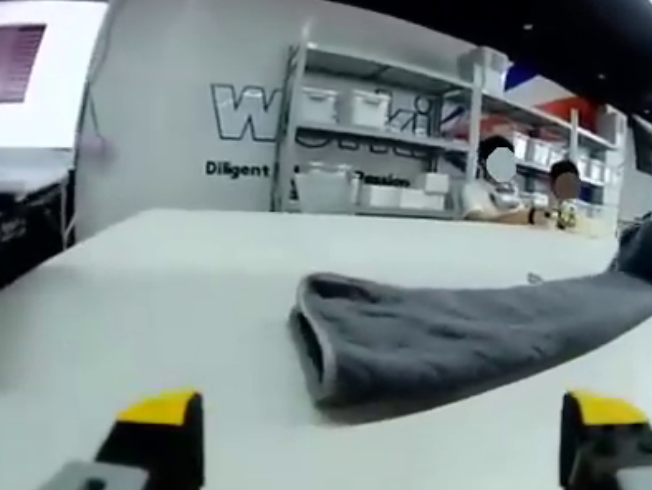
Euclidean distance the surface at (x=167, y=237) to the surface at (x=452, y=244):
63 cm.
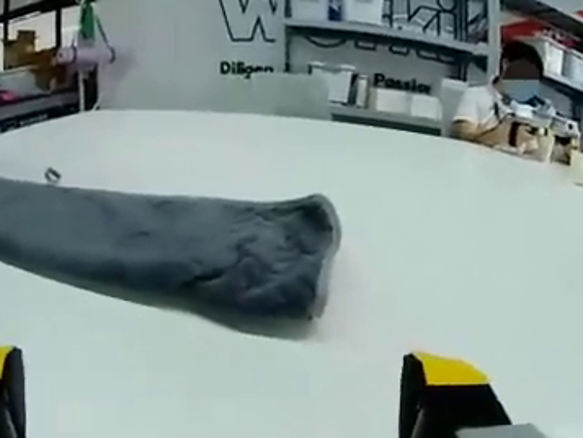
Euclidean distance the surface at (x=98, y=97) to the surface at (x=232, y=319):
313 cm.
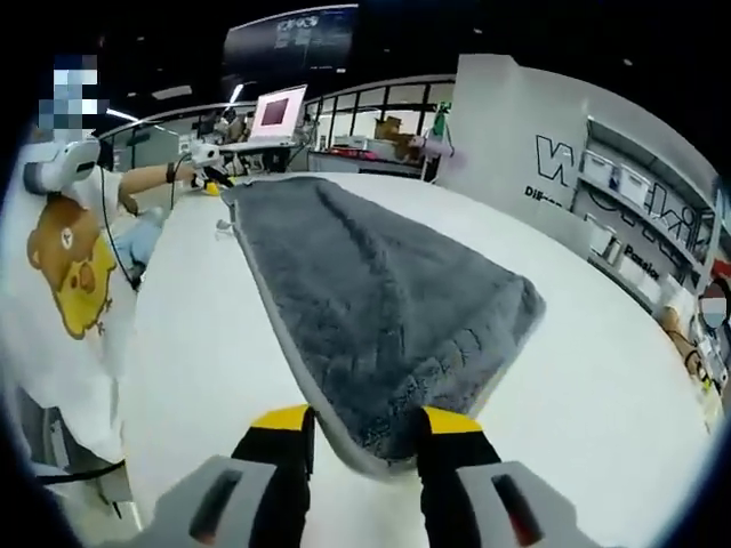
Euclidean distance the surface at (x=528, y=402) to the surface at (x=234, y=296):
27 cm.
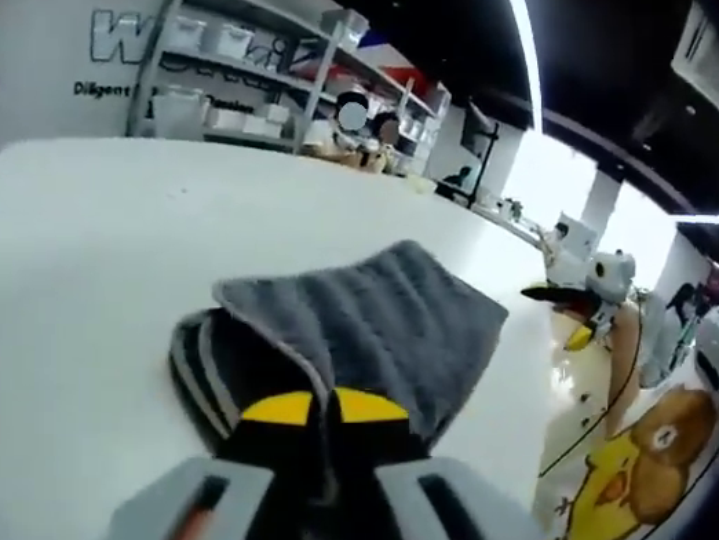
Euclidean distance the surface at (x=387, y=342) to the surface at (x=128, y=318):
21 cm.
